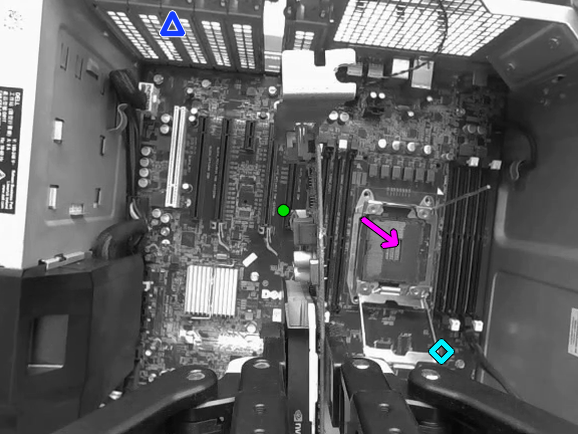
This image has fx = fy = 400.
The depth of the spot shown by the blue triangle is 25.8 centimetres.
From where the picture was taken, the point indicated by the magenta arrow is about 35.5 centimetres away.
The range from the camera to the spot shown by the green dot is 35.0 centimetres.
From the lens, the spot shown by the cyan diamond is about 36.2 centimetres away.
